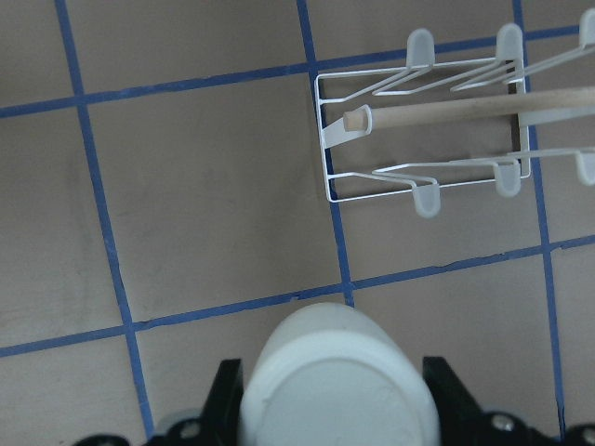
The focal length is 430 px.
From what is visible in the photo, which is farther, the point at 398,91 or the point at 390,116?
the point at 398,91

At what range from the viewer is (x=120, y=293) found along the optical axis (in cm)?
45.3

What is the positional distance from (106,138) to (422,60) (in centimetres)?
31.2

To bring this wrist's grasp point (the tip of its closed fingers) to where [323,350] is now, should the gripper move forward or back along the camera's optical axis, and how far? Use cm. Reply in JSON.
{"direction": "back", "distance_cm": 3.5}

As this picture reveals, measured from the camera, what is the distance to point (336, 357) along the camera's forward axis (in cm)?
12.4

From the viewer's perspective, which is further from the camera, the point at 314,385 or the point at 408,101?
the point at 408,101

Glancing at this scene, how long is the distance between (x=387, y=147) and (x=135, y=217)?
276mm

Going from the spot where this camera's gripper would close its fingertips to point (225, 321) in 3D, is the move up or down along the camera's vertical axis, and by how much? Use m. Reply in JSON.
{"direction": "down", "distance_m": 0.049}

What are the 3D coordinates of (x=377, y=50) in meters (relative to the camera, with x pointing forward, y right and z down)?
(0.457, 0.083, -0.182)

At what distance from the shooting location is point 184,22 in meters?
0.434

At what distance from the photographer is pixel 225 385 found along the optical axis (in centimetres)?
13.3

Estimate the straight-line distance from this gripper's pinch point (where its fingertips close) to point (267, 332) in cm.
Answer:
32.4

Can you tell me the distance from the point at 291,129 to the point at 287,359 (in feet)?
1.174

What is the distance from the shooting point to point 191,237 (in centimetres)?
45.6

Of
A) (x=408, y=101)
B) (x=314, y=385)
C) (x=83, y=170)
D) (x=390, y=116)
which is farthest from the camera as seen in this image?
(x=408, y=101)

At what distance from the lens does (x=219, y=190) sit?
45.4 cm

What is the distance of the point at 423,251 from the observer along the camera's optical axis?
48.4cm

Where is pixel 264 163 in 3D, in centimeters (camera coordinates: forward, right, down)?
(45.6, -3.7, -6.2)

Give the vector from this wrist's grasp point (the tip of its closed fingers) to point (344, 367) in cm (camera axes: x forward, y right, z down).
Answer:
(-3.6, 0.1, -1.6)

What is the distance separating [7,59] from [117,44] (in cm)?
10.6

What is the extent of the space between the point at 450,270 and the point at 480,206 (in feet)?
0.261

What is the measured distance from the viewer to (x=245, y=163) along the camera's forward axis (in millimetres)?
454

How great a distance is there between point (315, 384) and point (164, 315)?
0.373 m

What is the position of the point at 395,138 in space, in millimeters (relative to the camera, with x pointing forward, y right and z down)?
(468, 104, -91)

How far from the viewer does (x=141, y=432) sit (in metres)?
0.470

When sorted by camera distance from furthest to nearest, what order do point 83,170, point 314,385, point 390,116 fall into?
point 83,170 → point 390,116 → point 314,385
